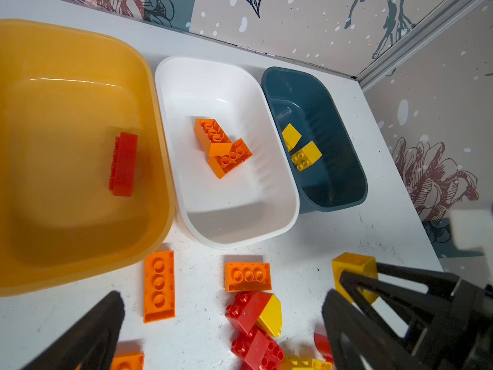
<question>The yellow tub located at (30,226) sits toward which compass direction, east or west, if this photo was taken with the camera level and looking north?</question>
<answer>West.</answer>
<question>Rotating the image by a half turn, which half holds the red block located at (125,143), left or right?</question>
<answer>Right.</answer>
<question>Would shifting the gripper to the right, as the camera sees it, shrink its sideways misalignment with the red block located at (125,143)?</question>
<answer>No.</answer>
